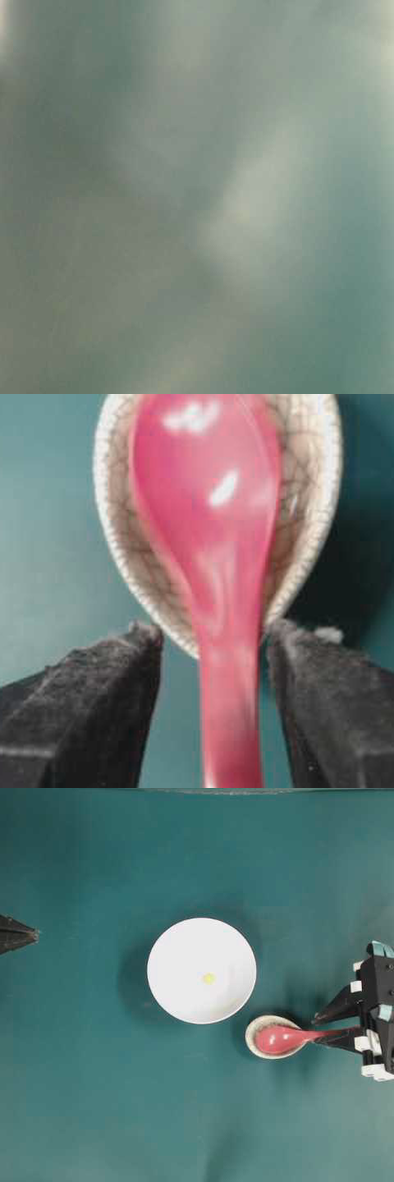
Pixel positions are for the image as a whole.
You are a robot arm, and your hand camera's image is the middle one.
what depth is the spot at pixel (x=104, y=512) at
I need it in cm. around 21.6 centimeters
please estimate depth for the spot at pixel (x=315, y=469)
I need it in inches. around 8.3 inches
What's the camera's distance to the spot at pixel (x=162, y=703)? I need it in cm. around 22.7 centimeters
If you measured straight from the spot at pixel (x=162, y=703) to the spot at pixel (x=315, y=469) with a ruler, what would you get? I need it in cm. around 7.3 centimeters
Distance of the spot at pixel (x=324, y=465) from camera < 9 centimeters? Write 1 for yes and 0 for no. 0
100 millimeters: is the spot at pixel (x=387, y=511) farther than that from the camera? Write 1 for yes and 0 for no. 1
